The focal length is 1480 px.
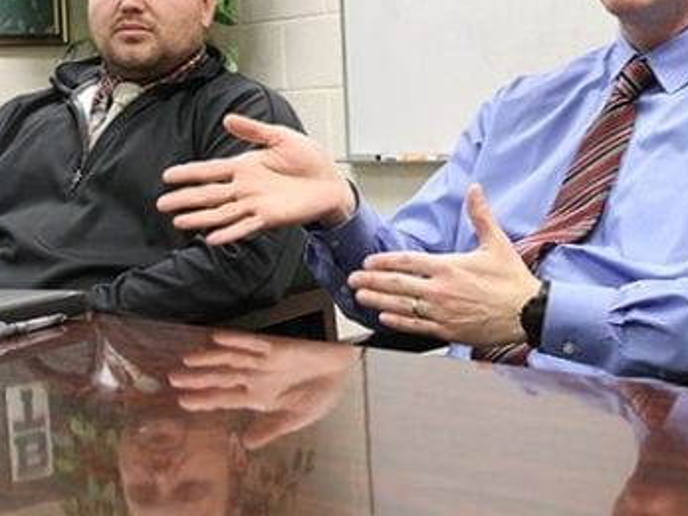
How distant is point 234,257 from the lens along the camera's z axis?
2.29 meters

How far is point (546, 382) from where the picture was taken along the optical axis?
1.14 metres

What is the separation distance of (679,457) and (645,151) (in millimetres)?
1048

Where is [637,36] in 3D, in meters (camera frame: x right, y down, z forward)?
(0.39, -0.30, 1.98)

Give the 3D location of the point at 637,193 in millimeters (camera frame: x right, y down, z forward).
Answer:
(366, -81, 1851)

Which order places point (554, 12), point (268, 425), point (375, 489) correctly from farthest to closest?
point (554, 12), point (268, 425), point (375, 489)

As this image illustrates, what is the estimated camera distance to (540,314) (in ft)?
5.47

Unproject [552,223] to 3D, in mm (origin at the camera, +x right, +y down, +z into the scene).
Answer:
(270, -45, 1926)

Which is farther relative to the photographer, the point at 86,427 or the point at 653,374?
the point at 653,374

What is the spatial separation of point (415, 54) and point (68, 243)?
1360mm

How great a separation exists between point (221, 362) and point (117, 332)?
0.24 m

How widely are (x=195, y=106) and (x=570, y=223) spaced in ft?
3.11

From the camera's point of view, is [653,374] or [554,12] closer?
[653,374]

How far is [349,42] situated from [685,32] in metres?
1.96

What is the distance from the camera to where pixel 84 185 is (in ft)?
8.54

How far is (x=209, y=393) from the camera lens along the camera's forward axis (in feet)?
3.66

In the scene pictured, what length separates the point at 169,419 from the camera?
1.03 metres

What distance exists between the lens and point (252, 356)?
1282mm

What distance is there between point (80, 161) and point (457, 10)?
1244 millimetres

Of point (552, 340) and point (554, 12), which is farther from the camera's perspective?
point (554, 12)

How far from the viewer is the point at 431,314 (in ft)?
5.39

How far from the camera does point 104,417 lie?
3.45 ft

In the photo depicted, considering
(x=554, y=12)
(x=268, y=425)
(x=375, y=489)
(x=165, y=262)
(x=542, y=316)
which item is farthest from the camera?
(x=554, y=12)
